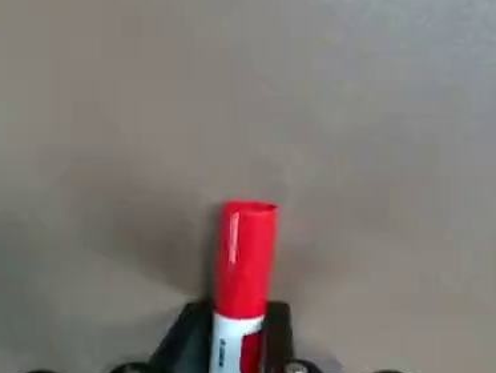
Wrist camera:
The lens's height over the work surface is 14.6 centimetres.
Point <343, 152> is 0.0 centimetres above the work surface.
